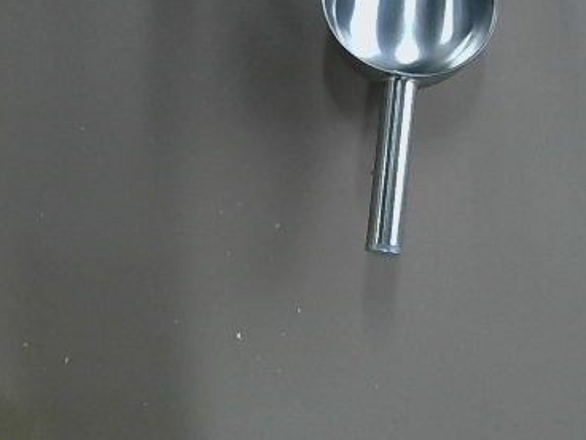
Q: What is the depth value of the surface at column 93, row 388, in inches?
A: 16.5 in
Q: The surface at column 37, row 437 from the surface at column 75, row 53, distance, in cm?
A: 21.8 cm
